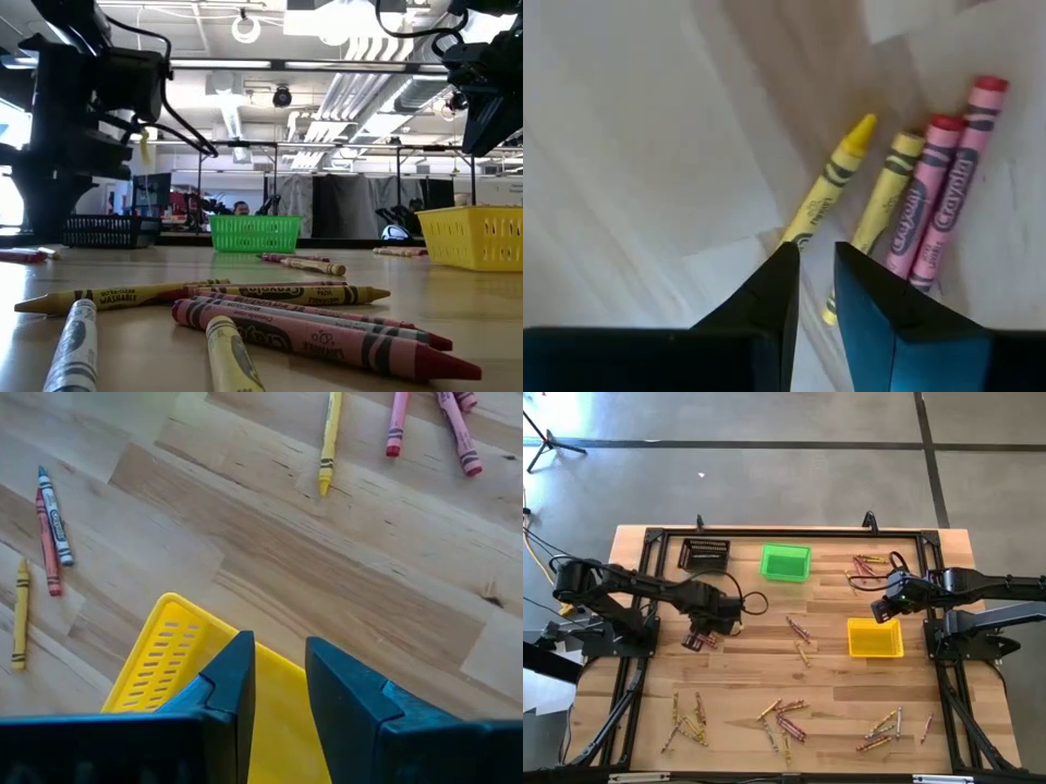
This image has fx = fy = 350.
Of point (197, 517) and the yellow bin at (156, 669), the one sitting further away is point (197, 517).
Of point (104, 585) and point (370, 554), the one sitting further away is point (104, 585).
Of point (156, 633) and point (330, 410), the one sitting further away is point (330, 410).
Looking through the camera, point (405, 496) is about 23.2 centimetres away.
